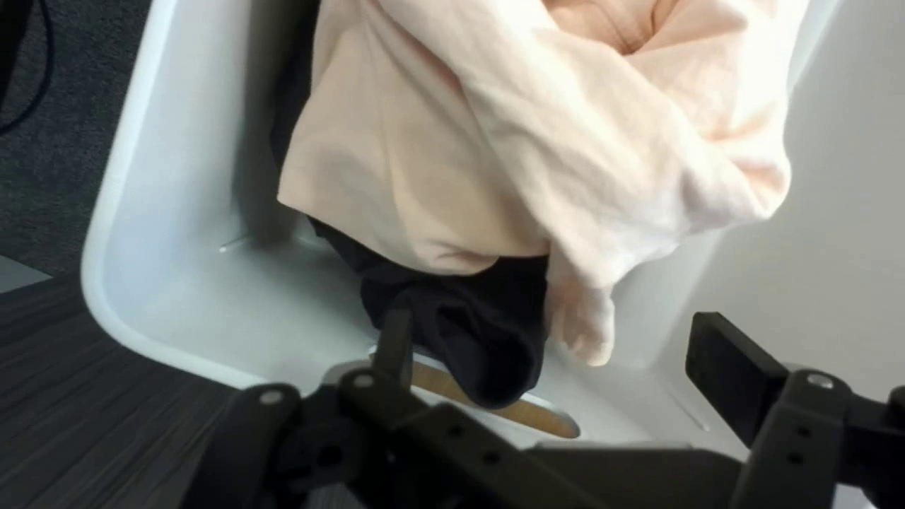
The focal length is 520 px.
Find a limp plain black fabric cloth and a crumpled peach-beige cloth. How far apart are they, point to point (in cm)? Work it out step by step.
Limp plain black fabric cloth: at (464, 318), depth ≈ 22.4 cm
Crumpled peach-beige cloth: at (523, 155), depth ≈ 14.8 cm
Offset in the image plane ≈ 5.8 cm
Depth offset = 22.4 - 14.8 = 7.6 cm
Straight-line distance = √(offset in the image plane² + depth offset²) = √(5.8² + 7.6²) = 9.6 cm
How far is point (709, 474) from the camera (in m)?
0.089
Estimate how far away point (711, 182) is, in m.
0.153
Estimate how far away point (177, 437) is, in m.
0.457
